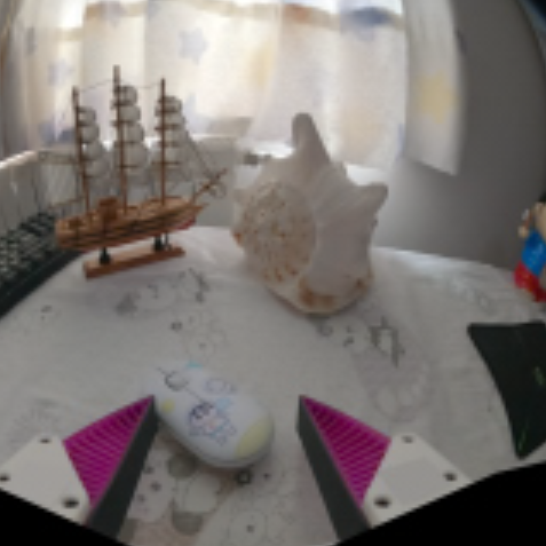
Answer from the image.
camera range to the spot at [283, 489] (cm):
16
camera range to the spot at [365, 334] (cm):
30
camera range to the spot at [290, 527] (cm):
13
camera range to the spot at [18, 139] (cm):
43
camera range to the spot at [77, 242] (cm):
28
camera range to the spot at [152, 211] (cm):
33
